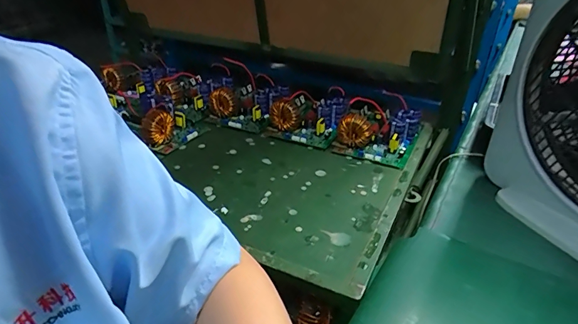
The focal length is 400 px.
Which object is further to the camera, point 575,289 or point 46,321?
point 575,289

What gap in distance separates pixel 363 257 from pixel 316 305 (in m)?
0.087

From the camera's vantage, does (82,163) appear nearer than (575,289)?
Yes

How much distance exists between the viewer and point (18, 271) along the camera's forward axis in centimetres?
20.8

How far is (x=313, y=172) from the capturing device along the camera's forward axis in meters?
0.677

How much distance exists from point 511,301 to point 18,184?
490mm

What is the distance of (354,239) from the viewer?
538mm

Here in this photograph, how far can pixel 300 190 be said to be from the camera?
642mm

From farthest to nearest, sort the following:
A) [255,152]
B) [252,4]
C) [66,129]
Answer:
[252,4], [255,152], [66,129]

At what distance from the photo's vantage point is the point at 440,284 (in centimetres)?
47.3

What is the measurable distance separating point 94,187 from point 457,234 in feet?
1.543

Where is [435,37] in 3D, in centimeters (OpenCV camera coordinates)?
(26.0, -22.2, 70.5)

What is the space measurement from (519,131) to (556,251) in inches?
6.77

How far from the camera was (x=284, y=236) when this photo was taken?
0.552m

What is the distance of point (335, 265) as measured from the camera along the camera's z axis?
49.4cm

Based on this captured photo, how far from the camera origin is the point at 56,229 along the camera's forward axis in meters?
0.206

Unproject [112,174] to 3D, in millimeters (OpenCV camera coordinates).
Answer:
(-108, 7, 243)

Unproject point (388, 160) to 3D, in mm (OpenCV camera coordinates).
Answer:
(180, -3, 713)

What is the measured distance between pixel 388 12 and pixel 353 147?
280mm

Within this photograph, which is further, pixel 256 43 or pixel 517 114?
pixel 256 43

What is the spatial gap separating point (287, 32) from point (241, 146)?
11.25 inches

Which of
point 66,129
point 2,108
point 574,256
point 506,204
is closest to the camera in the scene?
point 2,108

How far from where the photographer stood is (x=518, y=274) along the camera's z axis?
485mm
